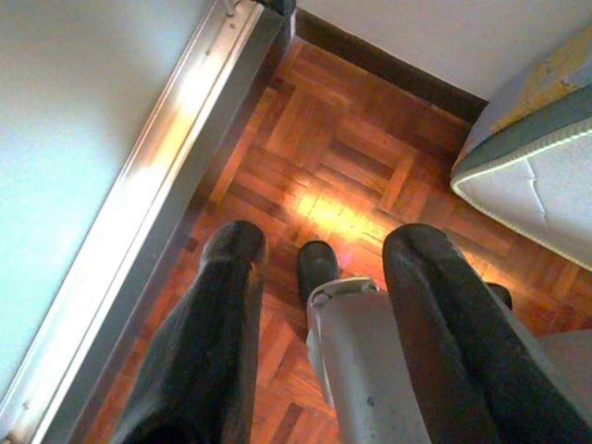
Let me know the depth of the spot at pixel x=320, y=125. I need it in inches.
around 25.7 inches
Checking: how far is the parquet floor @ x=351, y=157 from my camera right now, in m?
around 0.654 meters
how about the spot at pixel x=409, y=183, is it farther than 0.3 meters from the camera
yep
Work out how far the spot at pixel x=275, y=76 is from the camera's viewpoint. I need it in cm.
around 65.0 centimeters
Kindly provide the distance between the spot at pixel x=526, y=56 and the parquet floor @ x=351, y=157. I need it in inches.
around 11.5 inches
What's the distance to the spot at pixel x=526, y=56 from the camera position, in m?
around 0.430 meters
